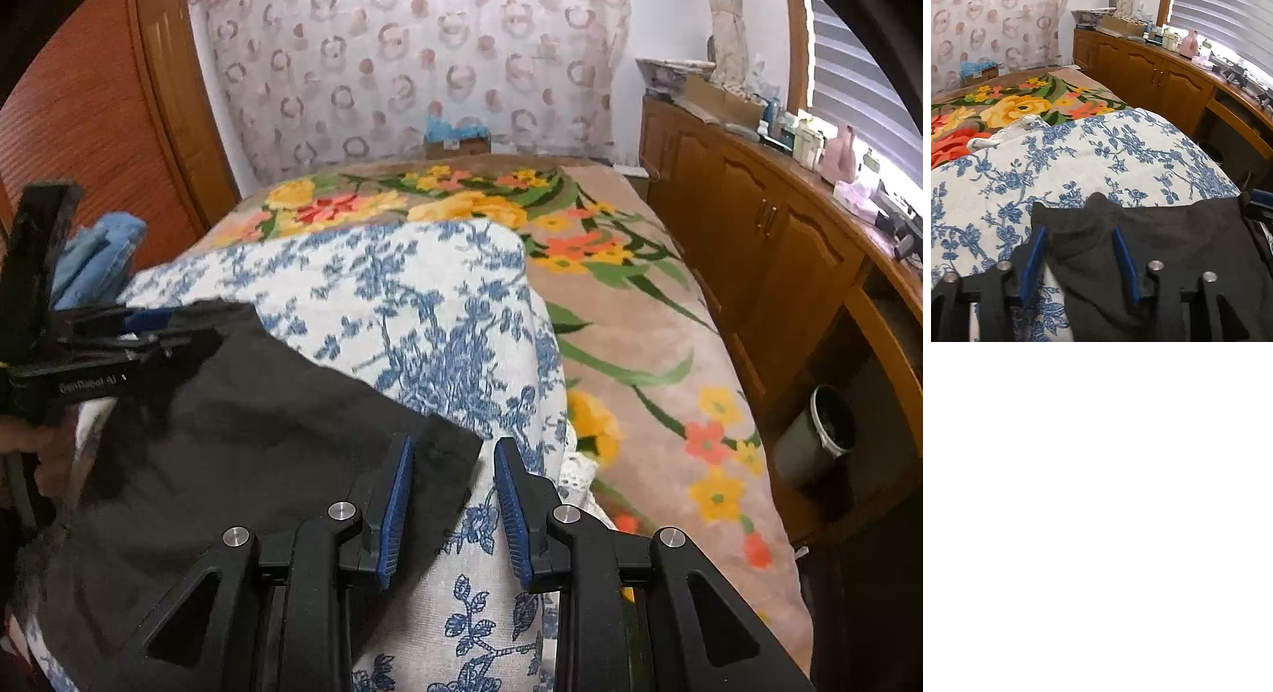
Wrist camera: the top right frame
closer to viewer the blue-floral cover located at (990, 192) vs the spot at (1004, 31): blue-floral cover located at (990, 192)
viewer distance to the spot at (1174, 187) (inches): 7.3
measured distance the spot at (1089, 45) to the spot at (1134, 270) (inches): 77.5
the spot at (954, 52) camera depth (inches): 40.0
